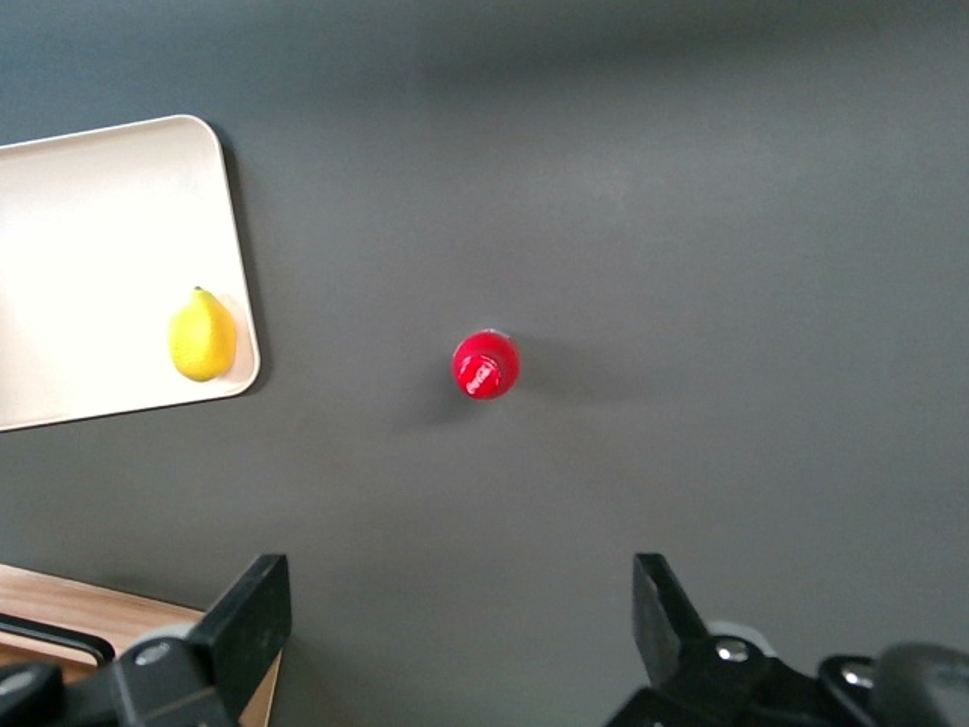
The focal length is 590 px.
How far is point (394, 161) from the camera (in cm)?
54.4
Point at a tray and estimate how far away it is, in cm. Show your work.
Pixel: (115, 215)
Edges: (90, 132), (132, 409)
Size in pixels = sqrt((132 - 90)**2 + (409 - 132)**2) = 280 px
Real size ~ 26.6 cm
Distance = focal length * real size / size in pixels = 590 * 26.6 / 280 = 56.0 cm
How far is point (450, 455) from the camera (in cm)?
56.5
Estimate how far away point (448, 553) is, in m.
0.572
